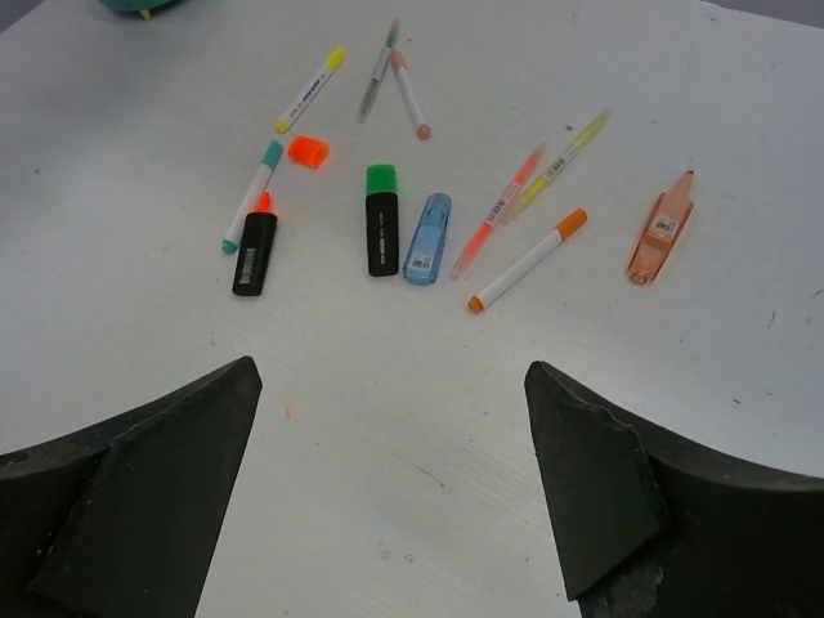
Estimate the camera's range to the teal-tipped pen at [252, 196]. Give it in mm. Depth: 454 mm.
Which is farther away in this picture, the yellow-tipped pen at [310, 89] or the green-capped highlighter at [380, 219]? The yellow-tipped pen, it's more distant.
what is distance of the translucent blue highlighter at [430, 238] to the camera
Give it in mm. 400 mm.
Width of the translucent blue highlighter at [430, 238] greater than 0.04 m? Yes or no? No
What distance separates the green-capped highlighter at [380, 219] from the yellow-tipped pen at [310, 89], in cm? About 19.9 cm apart.
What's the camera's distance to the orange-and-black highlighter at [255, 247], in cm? The depth is 41.7 cm.
